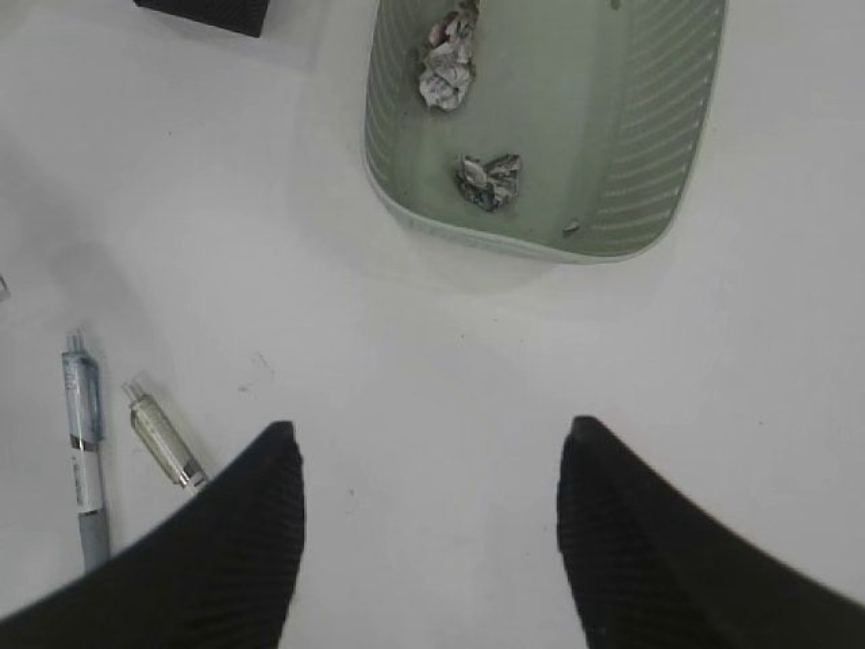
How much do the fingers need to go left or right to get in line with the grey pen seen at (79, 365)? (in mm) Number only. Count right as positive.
-181
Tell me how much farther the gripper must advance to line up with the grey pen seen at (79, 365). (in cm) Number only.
21.2
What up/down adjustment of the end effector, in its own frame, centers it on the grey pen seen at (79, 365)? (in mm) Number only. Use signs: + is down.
105
